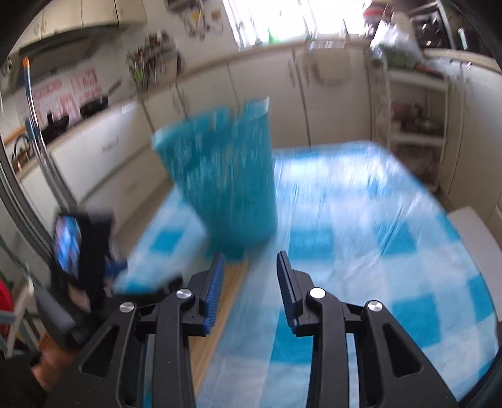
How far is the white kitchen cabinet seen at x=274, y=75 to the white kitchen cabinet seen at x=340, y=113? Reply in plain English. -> Close to 40.3 centimeters.
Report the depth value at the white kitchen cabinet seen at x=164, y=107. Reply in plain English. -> Looks like 109.4 centimeters.
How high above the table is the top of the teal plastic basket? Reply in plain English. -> Its top is 15.6 centimeters up.
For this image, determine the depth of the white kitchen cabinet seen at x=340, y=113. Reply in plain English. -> That's 84.9 centimeters.
